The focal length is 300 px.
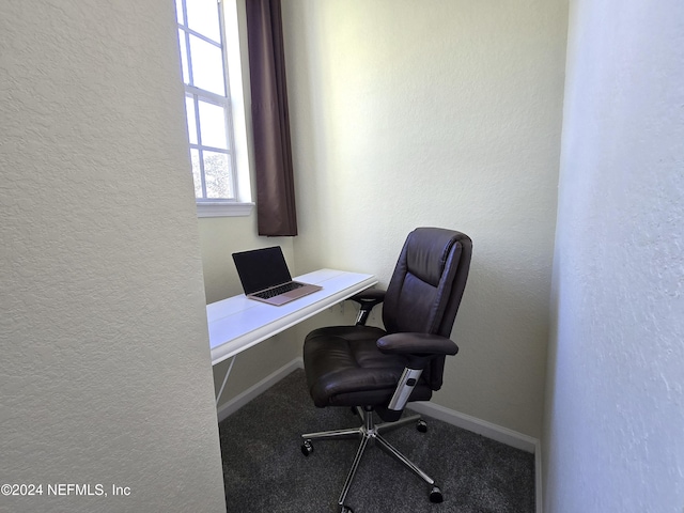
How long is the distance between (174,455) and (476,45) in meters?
1.91

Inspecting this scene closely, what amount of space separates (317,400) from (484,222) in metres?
1.13

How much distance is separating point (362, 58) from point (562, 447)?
1905 mm

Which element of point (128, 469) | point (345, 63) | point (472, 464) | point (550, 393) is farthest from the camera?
point (345, 63)

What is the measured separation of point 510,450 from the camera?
1527 millimetres

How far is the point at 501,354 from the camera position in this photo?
1.54 metres

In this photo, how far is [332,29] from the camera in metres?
1.76

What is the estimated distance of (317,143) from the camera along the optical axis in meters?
1.93

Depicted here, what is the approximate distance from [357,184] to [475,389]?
135 centimetres

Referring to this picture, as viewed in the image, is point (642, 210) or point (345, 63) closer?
point (642, 210)

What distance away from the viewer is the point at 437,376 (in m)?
1.20

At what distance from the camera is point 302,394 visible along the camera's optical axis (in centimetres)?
199

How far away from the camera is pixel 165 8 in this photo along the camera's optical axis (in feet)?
2.06

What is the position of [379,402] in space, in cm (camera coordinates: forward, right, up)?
(119, 15, -58)

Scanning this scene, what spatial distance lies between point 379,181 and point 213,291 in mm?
1159

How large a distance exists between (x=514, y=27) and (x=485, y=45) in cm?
12

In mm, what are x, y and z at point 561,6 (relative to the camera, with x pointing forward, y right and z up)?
(1218, 893, 1015)

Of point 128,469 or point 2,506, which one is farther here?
point 128,469

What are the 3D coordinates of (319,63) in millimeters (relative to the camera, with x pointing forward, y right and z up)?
(1839, -141, 1185)

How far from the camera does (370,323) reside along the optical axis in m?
1.94

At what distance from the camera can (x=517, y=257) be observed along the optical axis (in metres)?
1.43

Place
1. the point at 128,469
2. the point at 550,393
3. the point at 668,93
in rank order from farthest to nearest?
the point at 550,393 → the point at 128,469 → the point at 668,93

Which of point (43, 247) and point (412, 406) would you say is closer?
point (43, 247)
